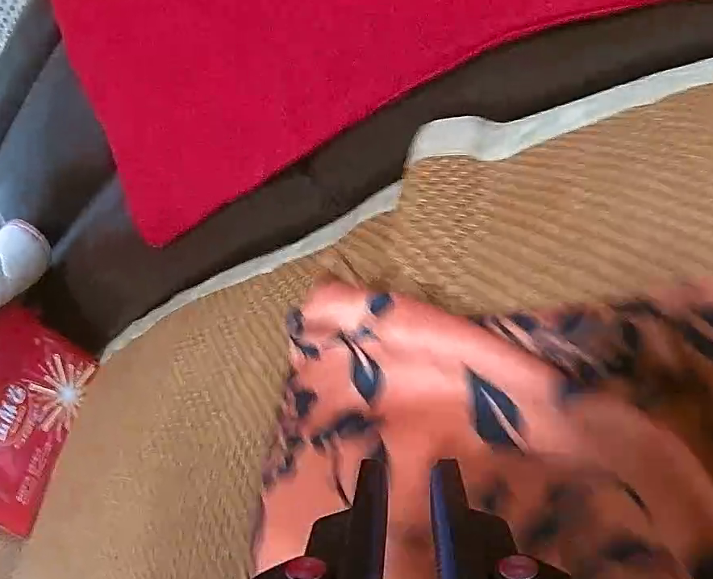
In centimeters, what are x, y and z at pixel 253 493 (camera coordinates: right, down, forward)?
(-6.7, 12.7, 29.3)

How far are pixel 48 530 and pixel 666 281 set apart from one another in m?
0.69

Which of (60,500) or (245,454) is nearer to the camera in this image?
(245,454)

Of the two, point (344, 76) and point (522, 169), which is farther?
point (344, 76)

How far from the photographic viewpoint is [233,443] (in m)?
0.33

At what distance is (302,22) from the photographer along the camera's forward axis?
1.281 feet

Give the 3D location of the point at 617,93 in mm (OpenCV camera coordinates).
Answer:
(181, -145, 300)

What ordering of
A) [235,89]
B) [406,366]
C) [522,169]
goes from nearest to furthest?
1. [406,366]
2. [522,169]
3. [235,89]

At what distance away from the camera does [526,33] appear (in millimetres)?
317

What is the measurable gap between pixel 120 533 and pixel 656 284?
0.44 m

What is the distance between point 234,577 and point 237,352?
185 millimetres

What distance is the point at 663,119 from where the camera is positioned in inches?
9.84

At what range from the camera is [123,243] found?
1.956 feet

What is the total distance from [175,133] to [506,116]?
0.34m

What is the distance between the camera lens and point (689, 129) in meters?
0.23

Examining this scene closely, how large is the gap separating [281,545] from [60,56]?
71.2 centimetres

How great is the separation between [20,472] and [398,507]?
666 mm

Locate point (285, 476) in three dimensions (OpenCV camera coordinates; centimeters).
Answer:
(-2.8, 7.0, 17.7)

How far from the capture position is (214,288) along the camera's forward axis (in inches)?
20.48

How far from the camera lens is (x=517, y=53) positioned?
13.00 inches

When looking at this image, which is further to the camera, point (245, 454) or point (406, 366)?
point (245, 454)

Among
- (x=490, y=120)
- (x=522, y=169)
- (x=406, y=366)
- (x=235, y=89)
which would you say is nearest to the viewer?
(x=406, y=366)

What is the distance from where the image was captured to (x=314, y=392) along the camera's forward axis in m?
0.20
